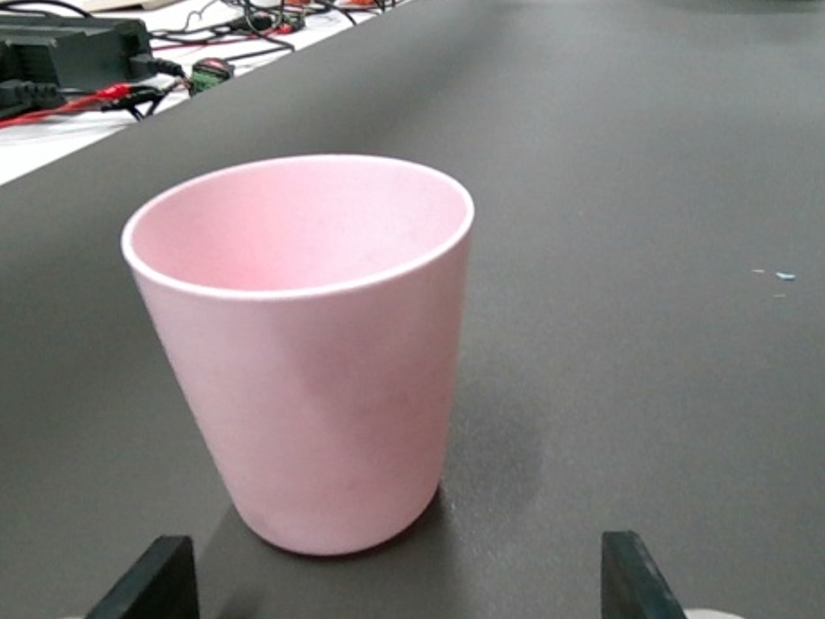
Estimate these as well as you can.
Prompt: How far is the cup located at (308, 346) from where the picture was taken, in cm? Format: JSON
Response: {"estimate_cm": 13.1}

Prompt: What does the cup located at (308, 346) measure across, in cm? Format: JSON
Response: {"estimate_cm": 6.5}

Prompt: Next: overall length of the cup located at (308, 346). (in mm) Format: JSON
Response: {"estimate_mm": 98}

